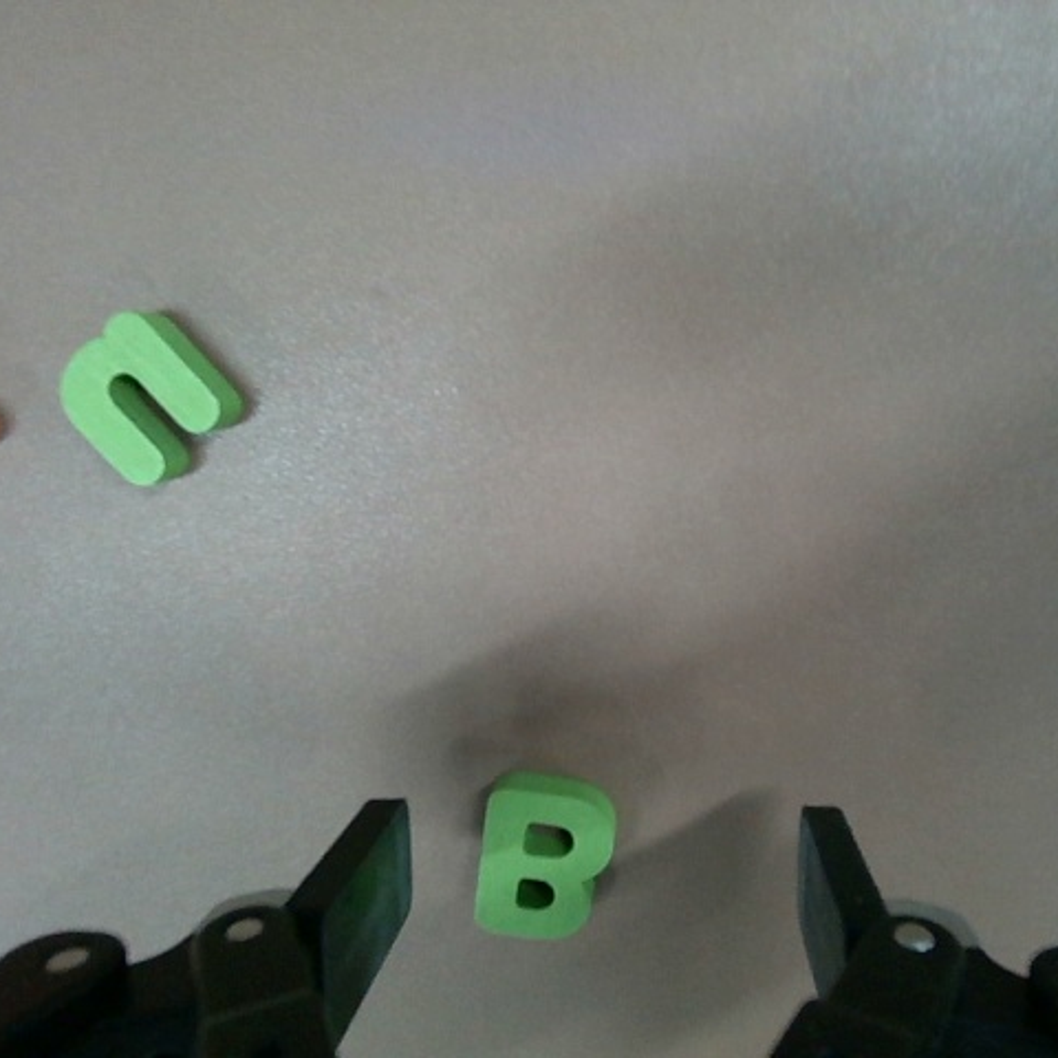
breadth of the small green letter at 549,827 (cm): 2.4
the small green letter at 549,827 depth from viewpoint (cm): 17.0
